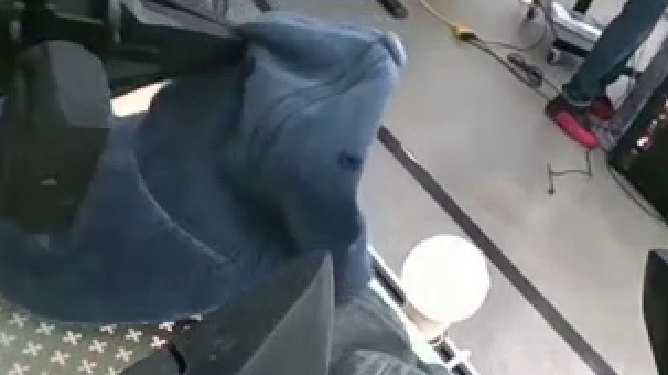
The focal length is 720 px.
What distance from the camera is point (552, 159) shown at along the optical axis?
8.913 feet

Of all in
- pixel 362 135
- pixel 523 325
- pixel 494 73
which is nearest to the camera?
pixel 362 135

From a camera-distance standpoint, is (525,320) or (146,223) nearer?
(146,223)

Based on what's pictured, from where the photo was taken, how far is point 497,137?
2.70m

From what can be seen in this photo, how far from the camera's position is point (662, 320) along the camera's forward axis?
94 millimetres

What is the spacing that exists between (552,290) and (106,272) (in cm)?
196.4

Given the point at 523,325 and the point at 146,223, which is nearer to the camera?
the point at 146,223

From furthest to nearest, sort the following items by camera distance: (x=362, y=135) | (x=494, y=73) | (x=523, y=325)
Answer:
(x=494, y=73) > (x=523, y=325) > (x=362, y=135)

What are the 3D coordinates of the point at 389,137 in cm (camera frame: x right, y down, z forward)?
(19.3, -16.9, 242.0)

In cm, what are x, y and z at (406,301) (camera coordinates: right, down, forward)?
(5.0, 7.6, 48.2)

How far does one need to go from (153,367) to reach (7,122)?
0.623 feet

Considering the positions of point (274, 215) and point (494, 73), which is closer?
point (274, 215)

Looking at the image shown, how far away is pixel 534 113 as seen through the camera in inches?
116.51

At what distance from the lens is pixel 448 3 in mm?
3553

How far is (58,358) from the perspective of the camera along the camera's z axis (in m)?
0.32

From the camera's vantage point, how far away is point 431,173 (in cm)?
235.4

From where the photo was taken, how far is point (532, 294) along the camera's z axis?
6.772 feet

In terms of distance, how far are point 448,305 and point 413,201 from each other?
174.2 cm

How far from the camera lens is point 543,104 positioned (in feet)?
10.09

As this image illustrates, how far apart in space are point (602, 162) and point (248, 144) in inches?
110.54

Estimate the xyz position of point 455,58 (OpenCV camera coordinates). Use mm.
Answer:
(537, -567, 3086)

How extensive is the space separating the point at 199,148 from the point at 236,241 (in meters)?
0.04

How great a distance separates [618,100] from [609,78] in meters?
0.30
